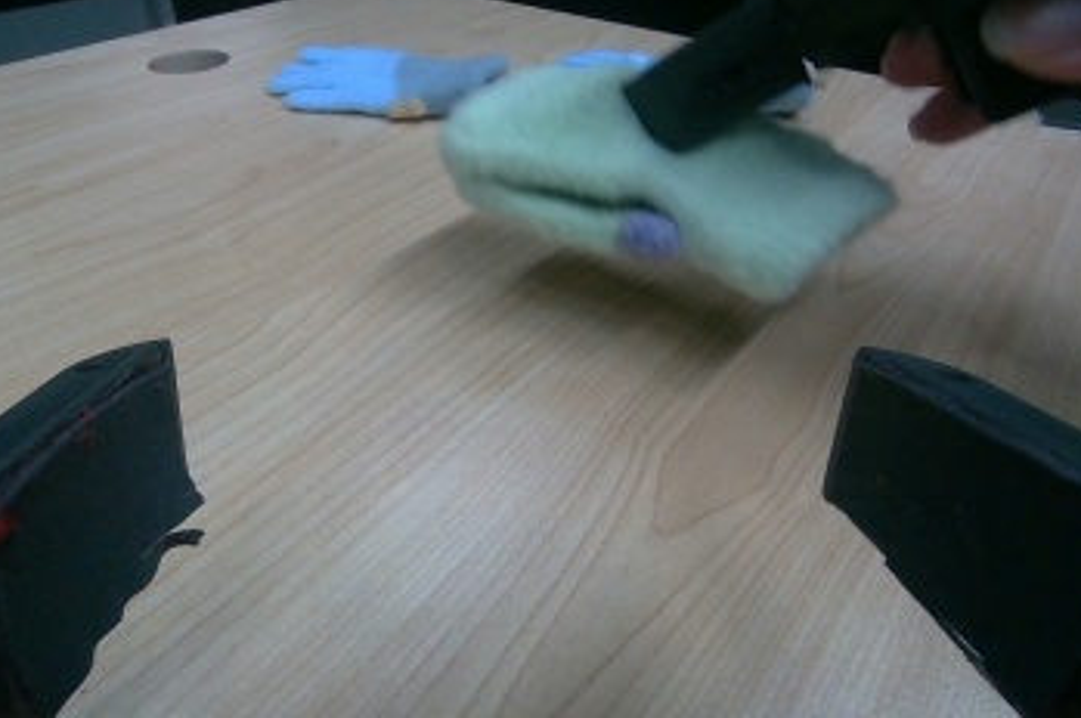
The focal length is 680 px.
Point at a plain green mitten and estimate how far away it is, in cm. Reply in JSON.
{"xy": [559, 168], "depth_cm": 18.1}
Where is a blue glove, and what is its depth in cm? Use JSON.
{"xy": [382, 82], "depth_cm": 35.4}
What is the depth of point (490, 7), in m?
0.518
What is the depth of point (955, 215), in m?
0.263
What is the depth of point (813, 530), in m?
0.150
